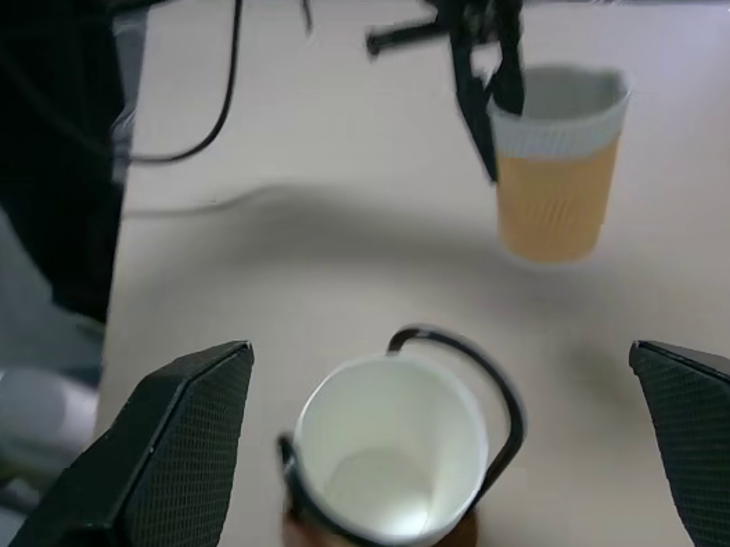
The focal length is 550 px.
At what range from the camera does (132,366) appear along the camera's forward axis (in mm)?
341

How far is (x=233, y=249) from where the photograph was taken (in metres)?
0.405

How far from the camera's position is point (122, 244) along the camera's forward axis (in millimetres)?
402

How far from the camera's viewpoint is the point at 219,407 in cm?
8.5

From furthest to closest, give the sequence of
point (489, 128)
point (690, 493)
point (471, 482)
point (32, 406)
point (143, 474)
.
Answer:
point (32, 406), point (489, 128), point (471, 482), point (690, 493), point (143, 474)

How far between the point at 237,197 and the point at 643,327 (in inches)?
12.64

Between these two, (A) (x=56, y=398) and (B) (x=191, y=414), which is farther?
(A) (x=56, y=398)

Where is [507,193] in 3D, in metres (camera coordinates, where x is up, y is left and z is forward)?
(0.043, -0.076, 0.290)

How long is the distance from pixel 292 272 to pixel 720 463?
1.108 ft

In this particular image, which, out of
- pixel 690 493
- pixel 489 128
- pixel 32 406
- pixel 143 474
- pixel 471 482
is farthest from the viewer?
pixel 32 406

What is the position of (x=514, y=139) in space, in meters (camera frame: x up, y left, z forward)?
(0.065, -0.072, 0.262)

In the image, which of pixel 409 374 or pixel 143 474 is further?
pixel 409 374

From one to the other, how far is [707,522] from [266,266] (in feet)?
1.133

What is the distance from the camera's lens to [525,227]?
29.7 centimetres

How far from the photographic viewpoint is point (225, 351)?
94mm

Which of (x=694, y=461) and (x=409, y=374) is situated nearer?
(x=694, y=461)

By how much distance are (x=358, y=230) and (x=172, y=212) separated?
5.60 inches

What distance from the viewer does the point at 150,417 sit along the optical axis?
0.231ft

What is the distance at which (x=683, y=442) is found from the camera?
0.084 metres

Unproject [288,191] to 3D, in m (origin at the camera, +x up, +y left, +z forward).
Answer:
(0.065, 0.061, 0.446)

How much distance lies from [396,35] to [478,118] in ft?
0.212

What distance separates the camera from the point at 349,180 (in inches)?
18.01

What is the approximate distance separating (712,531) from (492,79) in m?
0.235
